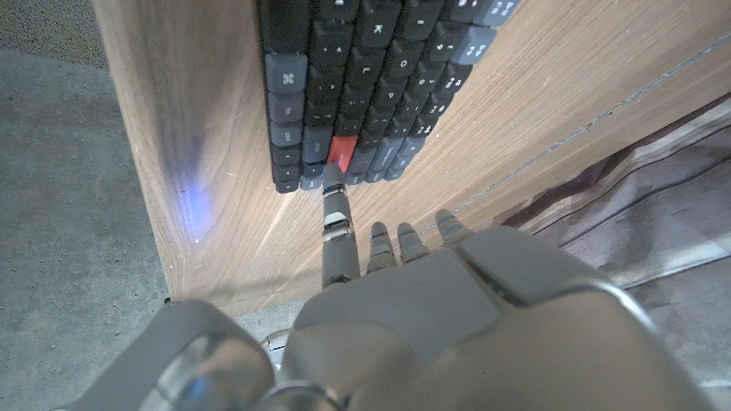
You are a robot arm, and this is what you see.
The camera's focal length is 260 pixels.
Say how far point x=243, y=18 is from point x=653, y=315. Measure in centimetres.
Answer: 69.6
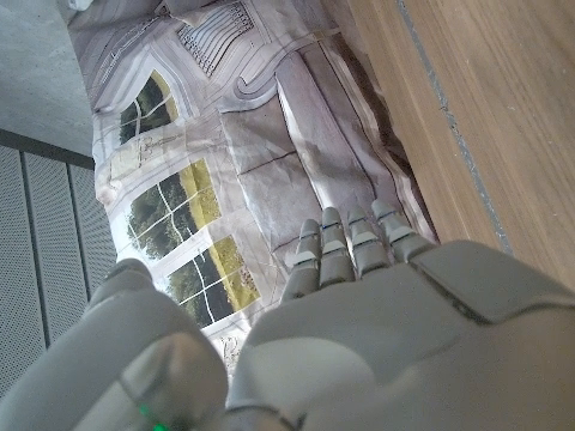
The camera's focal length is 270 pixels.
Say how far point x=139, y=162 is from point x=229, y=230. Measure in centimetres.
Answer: 30.4
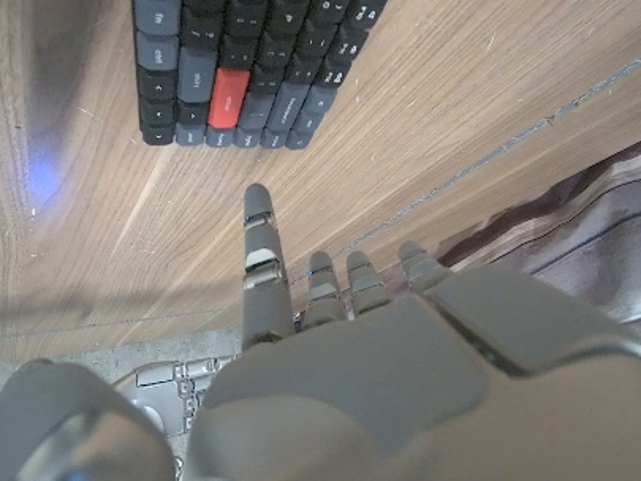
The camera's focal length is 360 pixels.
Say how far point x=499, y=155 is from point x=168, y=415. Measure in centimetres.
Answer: 50.5
